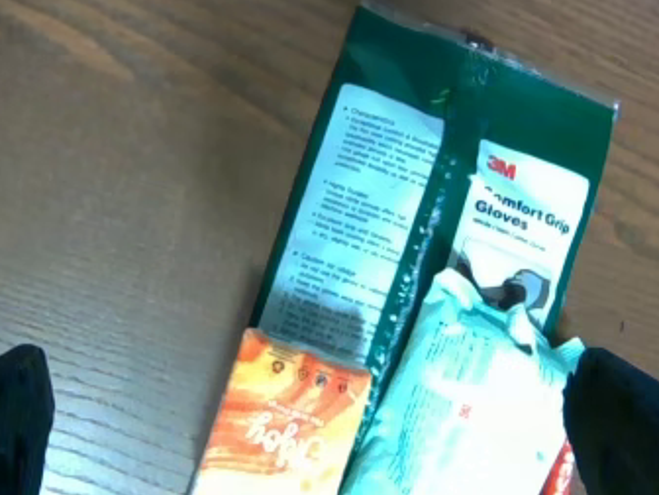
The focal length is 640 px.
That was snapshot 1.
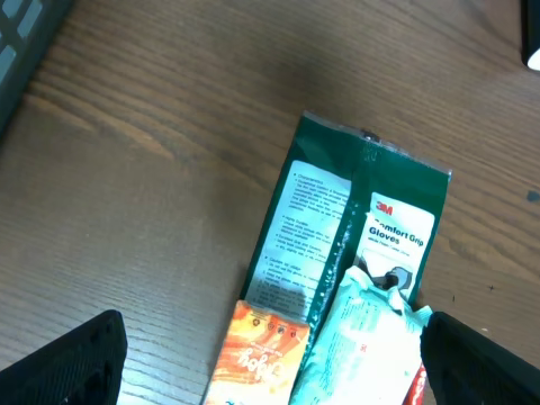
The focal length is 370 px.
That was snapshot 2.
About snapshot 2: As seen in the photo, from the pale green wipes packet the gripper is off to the left.
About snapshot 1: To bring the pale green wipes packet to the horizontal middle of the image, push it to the left.
